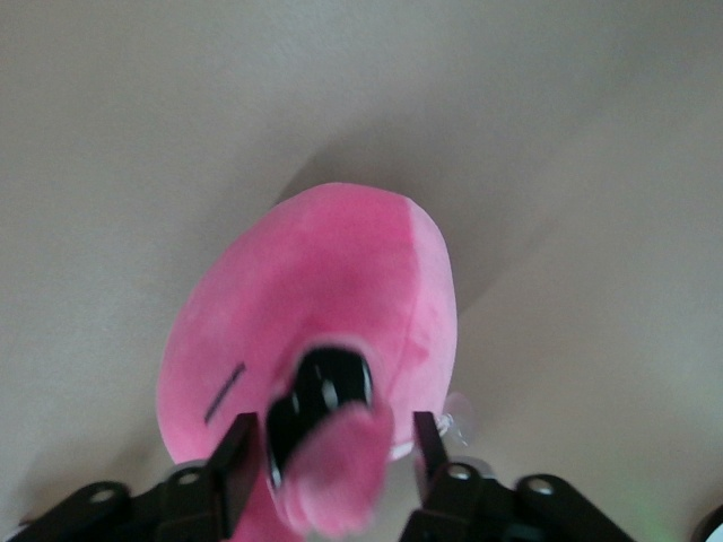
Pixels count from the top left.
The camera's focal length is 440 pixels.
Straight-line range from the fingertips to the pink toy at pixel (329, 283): 0.057 metres.
